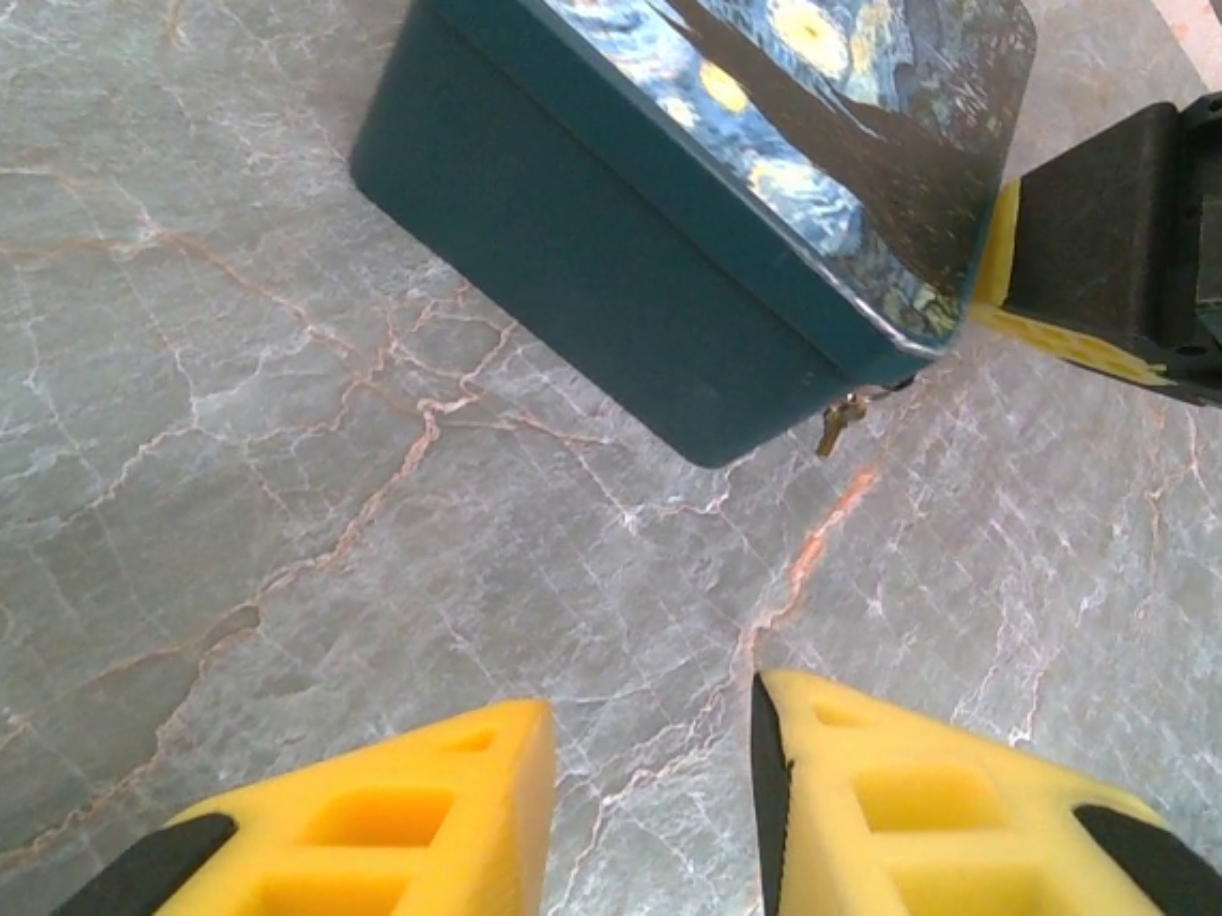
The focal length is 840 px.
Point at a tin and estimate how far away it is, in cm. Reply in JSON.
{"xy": [715, 146], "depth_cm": 15.1}
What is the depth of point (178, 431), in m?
0.158
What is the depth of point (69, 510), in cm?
14.3
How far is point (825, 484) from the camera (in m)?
0.240
